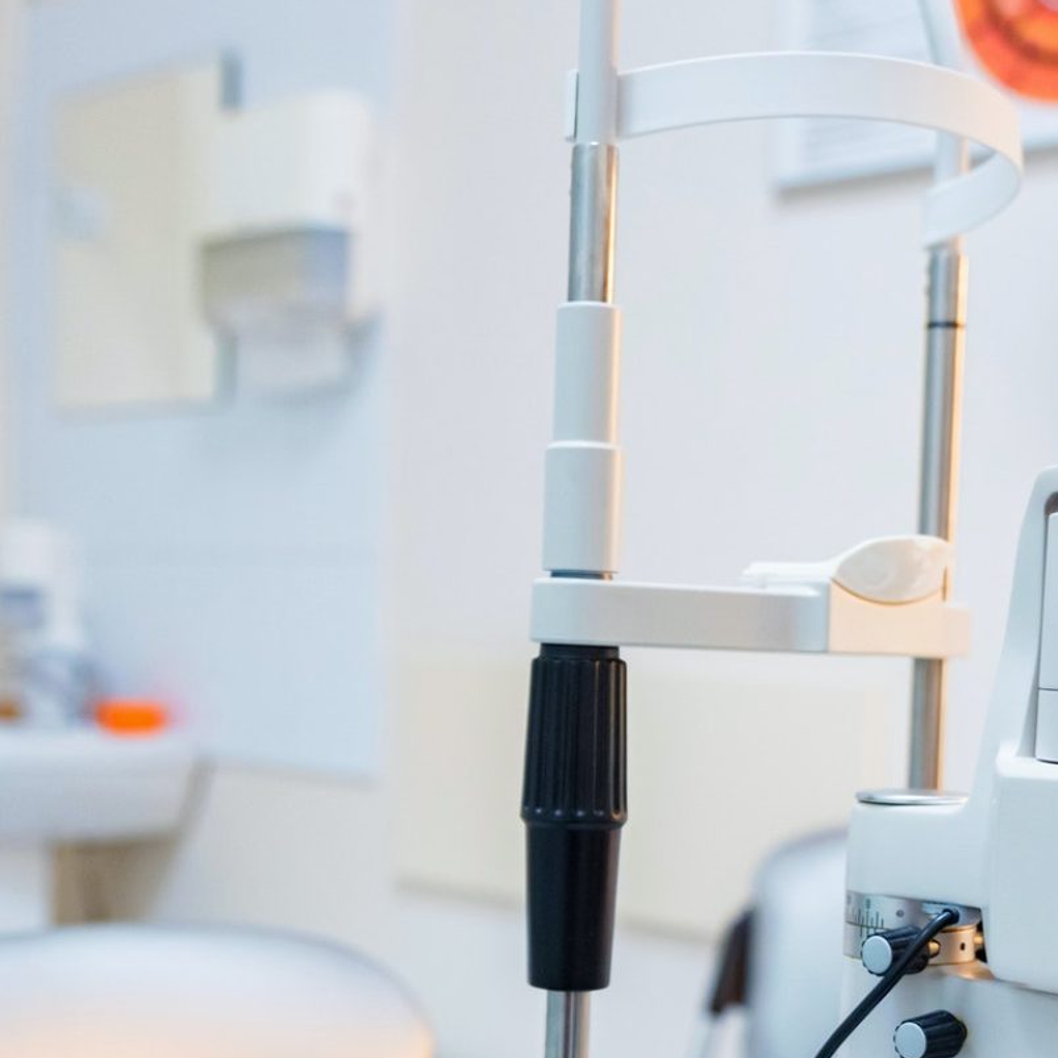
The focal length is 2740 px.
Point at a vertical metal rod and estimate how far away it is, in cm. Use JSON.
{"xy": [571, 1007], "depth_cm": 96.0}
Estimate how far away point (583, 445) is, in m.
0.93
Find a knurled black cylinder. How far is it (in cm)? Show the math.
Location: (574, 816)
Endpoints: (566, 988), (580, 650)
Size in pixels = √((580 - 566)² + (988 - 650)²) = 338 px
True size ≈ 11.7 cm
Depth = focal length · true size / size in pixels = 2740 · 11.7 / 338 = 94.8 cm
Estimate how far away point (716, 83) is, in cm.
92.3
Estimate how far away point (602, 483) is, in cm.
93.6
